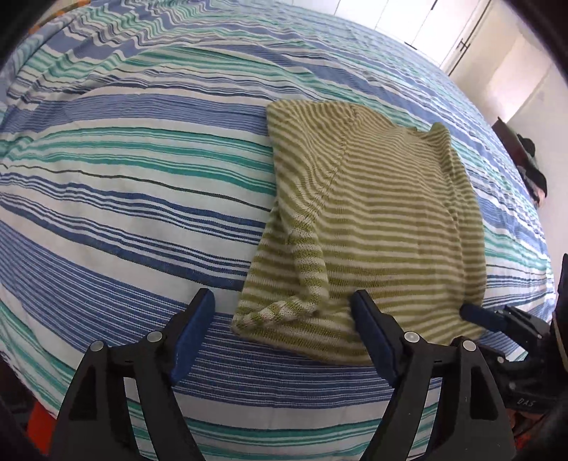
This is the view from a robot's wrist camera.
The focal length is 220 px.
Query: Now determine: the surface at column 267, row 141 or the surface at column 111, row 309, which is farther from the camera?
Result: The surface at column 267, row 141.
Query: Does the striped bedspread @ column 124, row 177 or the point @ column 280, row 312 sit farther from the camera?
Result: The striped bedspread.
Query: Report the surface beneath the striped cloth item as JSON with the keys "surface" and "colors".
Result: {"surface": "striped fabric cover", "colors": ["blue", "green", "white"]}
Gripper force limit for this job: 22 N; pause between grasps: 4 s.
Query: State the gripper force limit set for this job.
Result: The gripper force limit is 22 N.
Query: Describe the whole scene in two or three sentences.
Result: A crumpled olive-green and beige striped cloth item lies on a fabric cover with blue, green and white stripes. Black gripper fingers with bluish pads reach in from the bottom of the view. White panels and a pale wall are visible in the background.
Query: At what distance from the camera does the green-and-white striped knit garment @ column 373, row 212 appear (cm)?
Result: Roughly 14.1 cm.
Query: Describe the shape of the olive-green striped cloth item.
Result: It is an uneven, roughly four-sided bundle with a folded flap along its left side.
Query: How far away from the viewer does the surface at column 409, row 176 sit (cm)?
Result: Roughly 16.8 cm.
